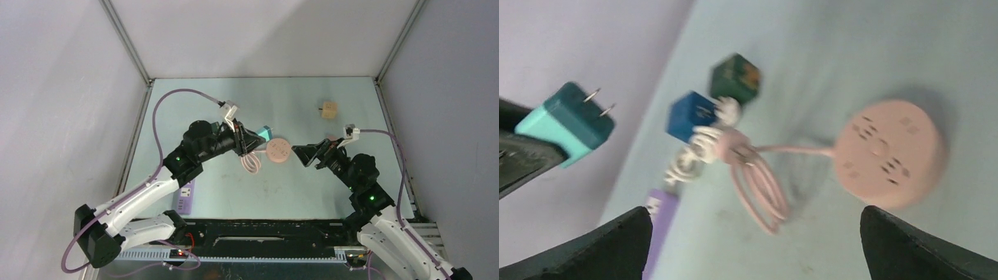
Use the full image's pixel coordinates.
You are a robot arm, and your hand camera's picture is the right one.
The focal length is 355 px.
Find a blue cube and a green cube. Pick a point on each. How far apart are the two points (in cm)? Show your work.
Blue cube: pixel (691, 113), depth ~ 54.7 cm
Green cube: pixel (737, 75), depth ~ 50.7 cm
Gap in the image plane ~ 8.8 cm
Depth gap = 54.7 - 50.7 = 4.0 cm
Straight-line distance = sqrt(gap in the image plane**2 + depth gap**2) = sqrt(8.8**2 + 4.0**2) = 9.7 cm
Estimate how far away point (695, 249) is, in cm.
50.8
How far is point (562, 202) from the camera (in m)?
0.775
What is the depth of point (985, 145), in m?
0.293
